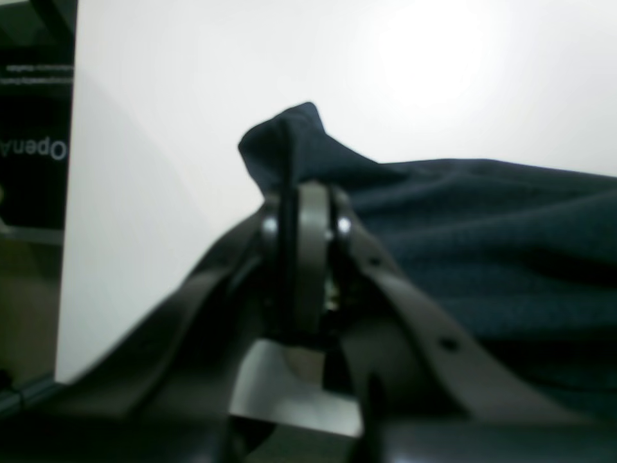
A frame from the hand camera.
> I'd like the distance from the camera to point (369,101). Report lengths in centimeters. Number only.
19.1
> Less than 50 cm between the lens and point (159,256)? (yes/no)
yes
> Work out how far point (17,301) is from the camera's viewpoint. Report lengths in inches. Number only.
42.0
